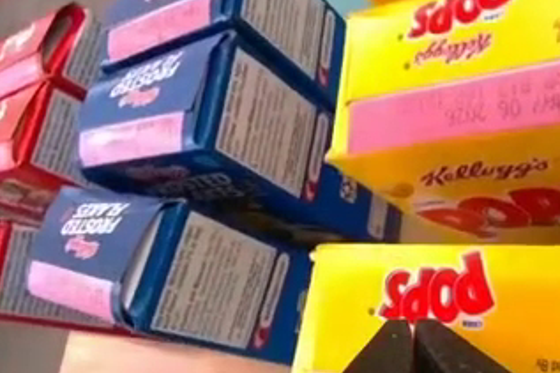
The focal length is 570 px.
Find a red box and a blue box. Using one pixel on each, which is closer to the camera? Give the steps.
Red box: at (48, 52), depth ≈ 25.1 cm
Blue box: at (142, 264), depth ≈ 16.7 cm
Depths: 16.7 < 25.1
Closer: blue box
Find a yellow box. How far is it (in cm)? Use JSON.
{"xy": [559, 308], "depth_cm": 10.3}
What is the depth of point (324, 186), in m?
0.217
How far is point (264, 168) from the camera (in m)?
0.191
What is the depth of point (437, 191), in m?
0.149
